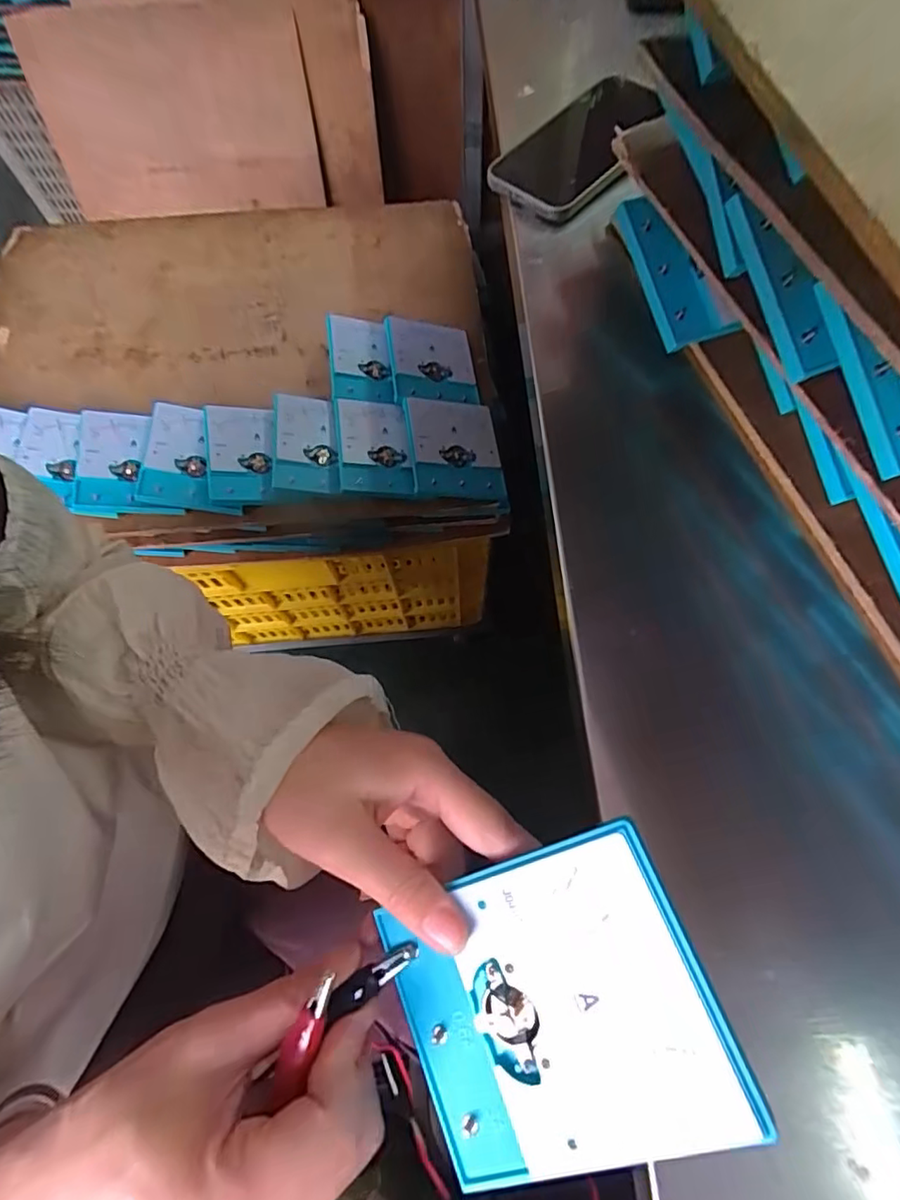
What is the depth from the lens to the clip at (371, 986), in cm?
21.7
